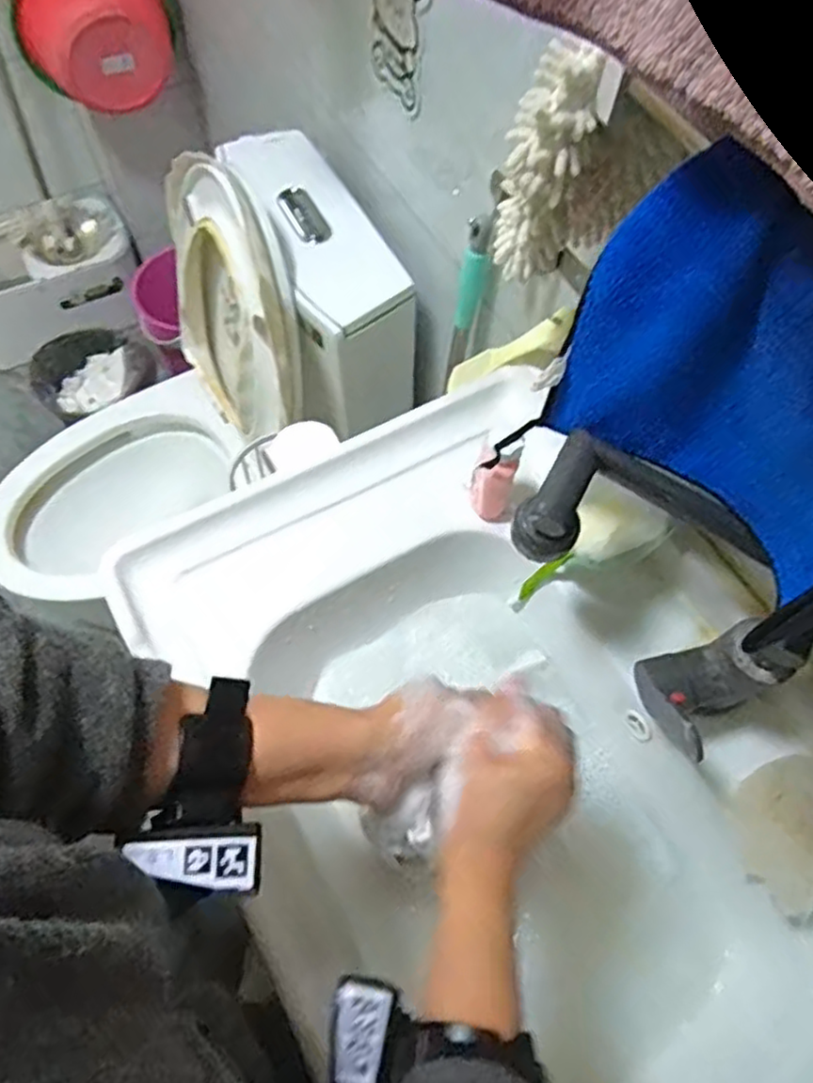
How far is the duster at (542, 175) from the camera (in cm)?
40.7
